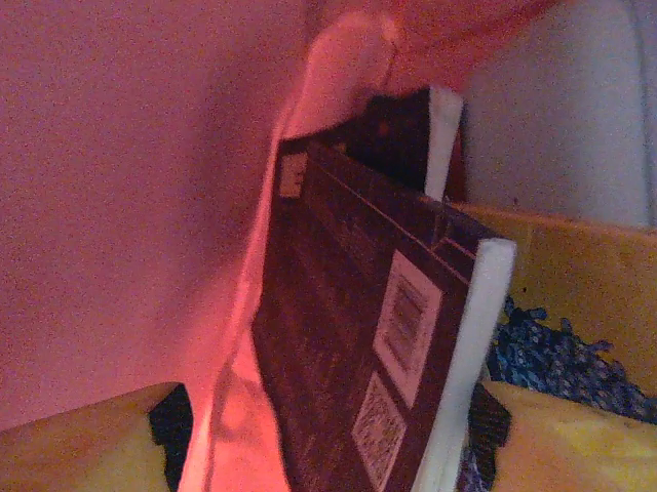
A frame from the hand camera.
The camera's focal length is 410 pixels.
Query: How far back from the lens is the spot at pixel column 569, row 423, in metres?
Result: 0.070 metres.
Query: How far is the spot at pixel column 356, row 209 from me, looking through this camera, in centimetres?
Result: 14.5 centimetres.
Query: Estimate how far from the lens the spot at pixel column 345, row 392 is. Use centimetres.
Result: 13.3 centimetres.
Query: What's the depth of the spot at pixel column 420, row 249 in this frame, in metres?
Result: 0.105 metres.
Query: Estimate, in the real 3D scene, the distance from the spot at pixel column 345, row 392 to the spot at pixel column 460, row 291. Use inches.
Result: 2.5 inches.
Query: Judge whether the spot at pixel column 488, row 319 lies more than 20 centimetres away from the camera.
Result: No.
